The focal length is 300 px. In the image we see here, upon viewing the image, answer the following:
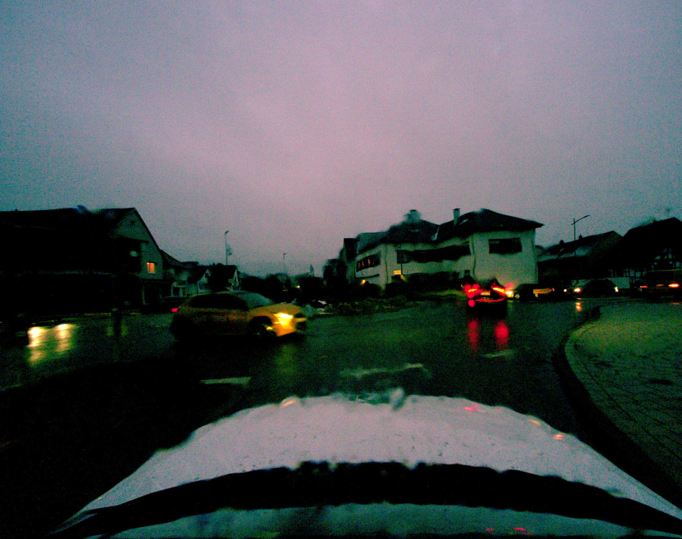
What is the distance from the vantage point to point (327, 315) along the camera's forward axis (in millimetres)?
13355

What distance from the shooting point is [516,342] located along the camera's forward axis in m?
6.60

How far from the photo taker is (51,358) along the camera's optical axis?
26.1ft

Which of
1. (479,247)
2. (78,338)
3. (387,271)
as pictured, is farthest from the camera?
(387,271)

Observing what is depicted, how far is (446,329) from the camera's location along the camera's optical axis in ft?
29.0

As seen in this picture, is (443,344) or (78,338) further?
(78,338)

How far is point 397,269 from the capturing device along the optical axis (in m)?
35.6

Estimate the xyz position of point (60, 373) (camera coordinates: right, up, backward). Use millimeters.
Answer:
(-5503, -2040, -6371)

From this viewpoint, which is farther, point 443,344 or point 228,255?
point 228,255

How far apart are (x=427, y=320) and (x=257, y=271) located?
375 inches

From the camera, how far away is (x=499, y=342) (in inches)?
267

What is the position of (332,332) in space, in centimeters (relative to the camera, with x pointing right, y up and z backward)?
(-24, -199, -948)

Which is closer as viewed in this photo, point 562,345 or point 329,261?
point 562,345

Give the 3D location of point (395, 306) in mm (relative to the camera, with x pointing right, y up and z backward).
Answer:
(3070, -2012, -16031)

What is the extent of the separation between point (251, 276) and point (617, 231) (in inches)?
2250

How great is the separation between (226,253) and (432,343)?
103ft

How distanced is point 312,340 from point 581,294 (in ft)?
84.8

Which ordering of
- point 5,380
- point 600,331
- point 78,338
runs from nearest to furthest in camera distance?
point 5,380
point 600,331
point 78,338

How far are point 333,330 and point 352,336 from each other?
1522 mm

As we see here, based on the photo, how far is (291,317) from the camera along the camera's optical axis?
904 centimetres

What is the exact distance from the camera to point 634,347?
16.1 feet

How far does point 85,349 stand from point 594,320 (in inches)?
569

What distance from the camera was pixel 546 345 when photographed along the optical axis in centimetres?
616
